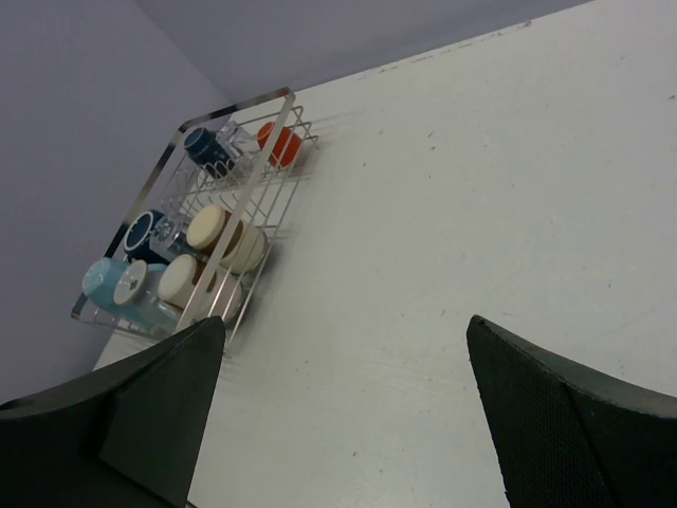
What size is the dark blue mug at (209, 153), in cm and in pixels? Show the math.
Real size ≈ 8.8 cm
Endpoints: (190, 133), (227, 171)
Size in pixels = √((227 − 190)² + (171 − 133)²) = 53 px
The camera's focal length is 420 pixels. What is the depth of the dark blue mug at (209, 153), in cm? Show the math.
Depth = focal length × real size ÷ size in pixels = 420 × 8.8 ÷ 53 = 69.7 cm
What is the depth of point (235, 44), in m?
0.825
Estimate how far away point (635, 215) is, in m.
0.354
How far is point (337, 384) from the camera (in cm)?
44.1
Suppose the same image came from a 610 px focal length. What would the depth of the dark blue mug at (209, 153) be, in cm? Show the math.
Depth = focal length × real size ÷ size in pixels = 610 × 8.8 ÷ 53 = 101.3 cm
